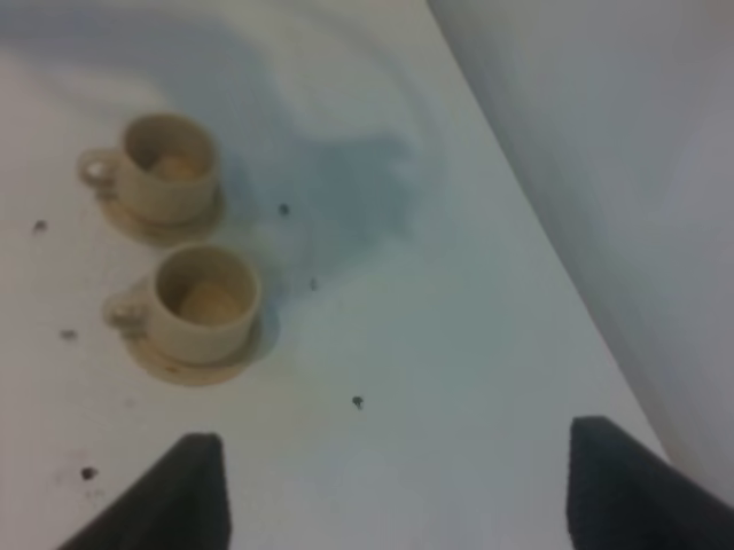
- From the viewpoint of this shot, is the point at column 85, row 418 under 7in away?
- no
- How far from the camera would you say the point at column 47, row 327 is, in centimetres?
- 34.6cm
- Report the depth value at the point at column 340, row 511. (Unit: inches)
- 13.8in
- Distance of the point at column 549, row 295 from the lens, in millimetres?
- 492mm
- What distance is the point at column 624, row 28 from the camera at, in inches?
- 19.4in
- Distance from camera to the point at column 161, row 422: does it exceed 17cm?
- yes
